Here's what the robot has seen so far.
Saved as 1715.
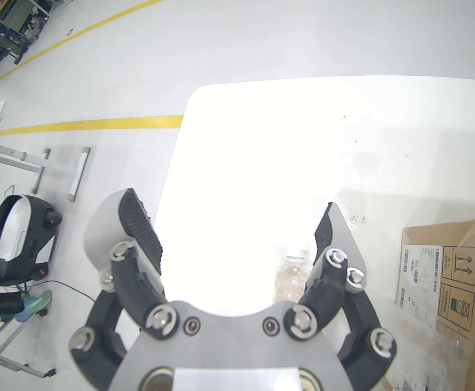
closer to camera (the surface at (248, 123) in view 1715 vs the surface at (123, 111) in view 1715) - the surface at (248, 123) in view 1715
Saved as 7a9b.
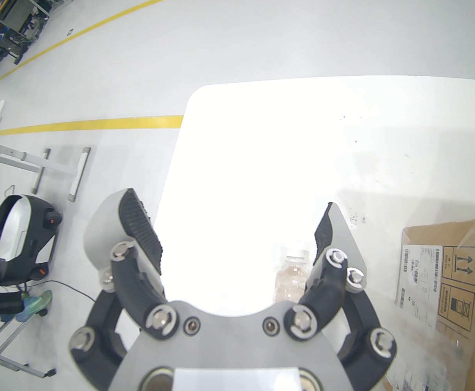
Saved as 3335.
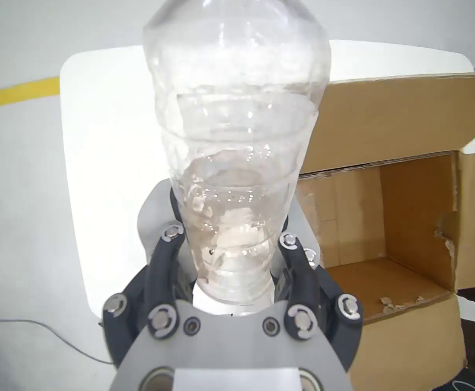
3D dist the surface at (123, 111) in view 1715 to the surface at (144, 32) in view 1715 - 87 cm
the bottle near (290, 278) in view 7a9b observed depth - 32 cm
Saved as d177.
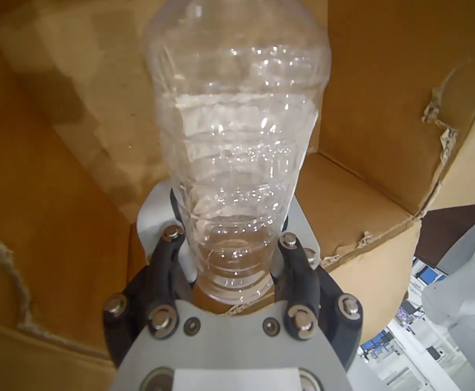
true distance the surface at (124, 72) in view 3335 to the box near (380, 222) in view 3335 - 65 cm
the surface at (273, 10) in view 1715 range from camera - 125 cm
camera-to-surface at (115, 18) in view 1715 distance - 192 cm
